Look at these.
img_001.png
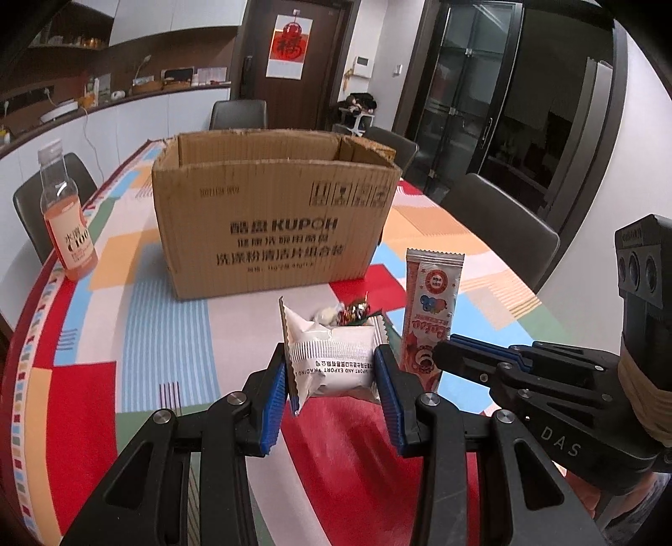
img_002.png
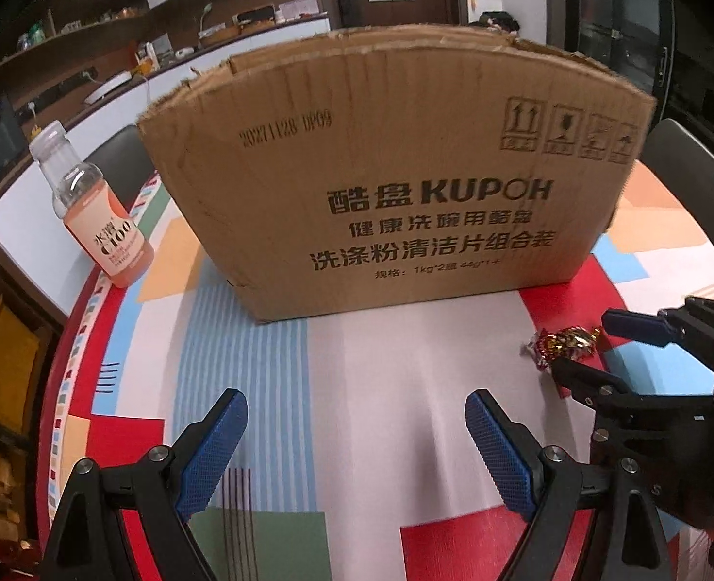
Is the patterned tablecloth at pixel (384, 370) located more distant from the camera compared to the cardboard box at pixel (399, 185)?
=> yes
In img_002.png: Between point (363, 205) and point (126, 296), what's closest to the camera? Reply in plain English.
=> The closer one is point (363, 205).
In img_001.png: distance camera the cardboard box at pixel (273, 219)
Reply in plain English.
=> Around 0.222 metres.
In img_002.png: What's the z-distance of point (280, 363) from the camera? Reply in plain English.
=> I'd estimate 0.177 metres.
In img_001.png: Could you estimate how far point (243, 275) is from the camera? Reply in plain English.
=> 0.256 metres.
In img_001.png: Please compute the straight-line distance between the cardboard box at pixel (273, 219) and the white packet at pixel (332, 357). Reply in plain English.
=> 0.157 metres or so.
